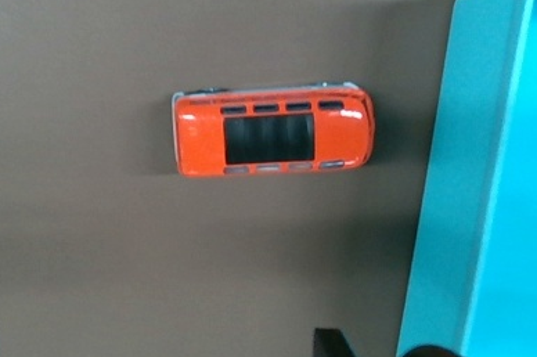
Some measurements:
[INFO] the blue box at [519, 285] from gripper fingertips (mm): 308
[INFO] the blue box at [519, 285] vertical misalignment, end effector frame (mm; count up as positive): -61
